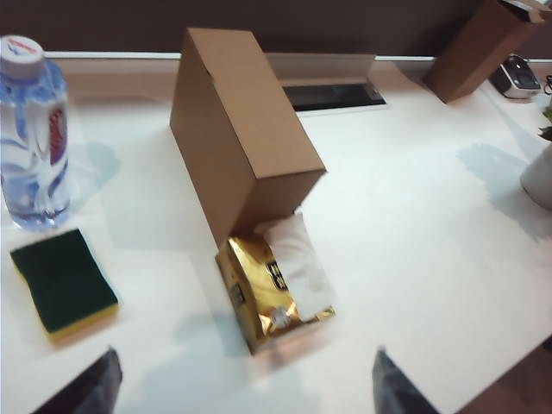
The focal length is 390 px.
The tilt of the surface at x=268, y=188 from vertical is 0°.
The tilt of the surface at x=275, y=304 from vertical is 74°.
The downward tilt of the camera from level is 50°.
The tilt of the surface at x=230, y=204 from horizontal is 87°.
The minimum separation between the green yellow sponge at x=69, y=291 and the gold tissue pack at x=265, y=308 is 4.9 inches.
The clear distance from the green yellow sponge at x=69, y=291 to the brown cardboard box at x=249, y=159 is 5.5 inches.
